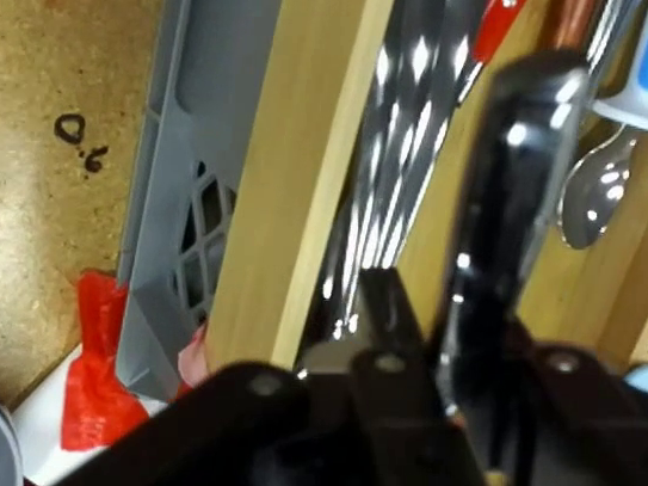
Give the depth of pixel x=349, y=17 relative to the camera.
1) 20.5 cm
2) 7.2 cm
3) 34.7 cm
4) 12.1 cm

1) 20.5 cm

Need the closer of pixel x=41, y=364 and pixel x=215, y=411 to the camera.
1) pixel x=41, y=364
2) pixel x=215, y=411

2) pixel x=215, y=411

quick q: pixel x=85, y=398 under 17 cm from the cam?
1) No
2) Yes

1) No

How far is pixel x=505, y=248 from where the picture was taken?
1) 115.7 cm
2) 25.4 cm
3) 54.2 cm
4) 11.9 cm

4) 11.9 cm

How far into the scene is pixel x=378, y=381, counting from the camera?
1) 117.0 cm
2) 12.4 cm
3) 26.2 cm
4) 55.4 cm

2) 12.4 cm

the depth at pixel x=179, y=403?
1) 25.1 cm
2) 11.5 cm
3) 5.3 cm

2) 11.5 cm

